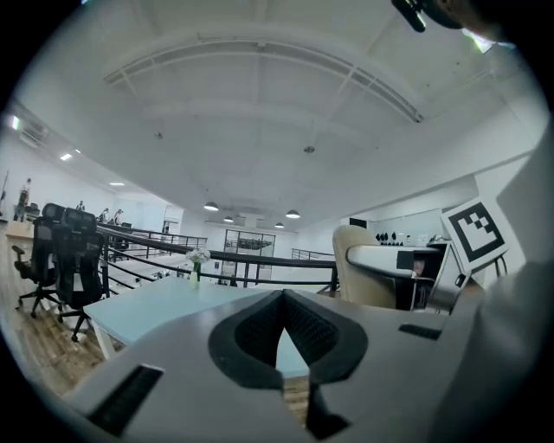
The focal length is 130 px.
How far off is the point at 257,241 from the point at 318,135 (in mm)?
6321

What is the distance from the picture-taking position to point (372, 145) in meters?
2.298

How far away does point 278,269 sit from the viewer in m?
7.448

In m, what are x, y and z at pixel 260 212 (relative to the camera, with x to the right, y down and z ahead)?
(-0.887, -0.544, 6.729)

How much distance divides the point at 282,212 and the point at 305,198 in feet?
5.940

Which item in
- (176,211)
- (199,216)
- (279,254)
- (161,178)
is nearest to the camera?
(161,178)

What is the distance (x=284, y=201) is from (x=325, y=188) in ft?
6.149

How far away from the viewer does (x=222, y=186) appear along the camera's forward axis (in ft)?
15.273

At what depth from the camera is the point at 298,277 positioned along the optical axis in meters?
2.495

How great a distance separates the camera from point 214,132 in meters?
2.476

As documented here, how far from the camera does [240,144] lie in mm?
2858

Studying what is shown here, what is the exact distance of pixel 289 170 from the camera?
145.40 inches

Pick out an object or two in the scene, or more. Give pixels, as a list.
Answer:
- table [165,304]
- case [381,258]

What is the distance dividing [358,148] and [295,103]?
1.734 metres

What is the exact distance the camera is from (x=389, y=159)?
2.155m

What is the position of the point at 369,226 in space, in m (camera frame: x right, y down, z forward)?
(3.303, 0.123, 4.190)

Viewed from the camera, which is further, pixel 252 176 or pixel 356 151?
pixel 252 176

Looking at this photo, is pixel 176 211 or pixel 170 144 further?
pixel 176 211
